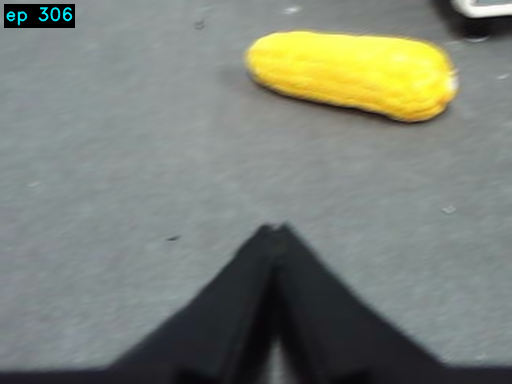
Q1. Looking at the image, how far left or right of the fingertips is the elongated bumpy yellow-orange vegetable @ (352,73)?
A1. That's 1.7in right.

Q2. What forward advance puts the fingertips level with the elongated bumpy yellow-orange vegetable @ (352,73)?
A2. Roughly 9.5in.

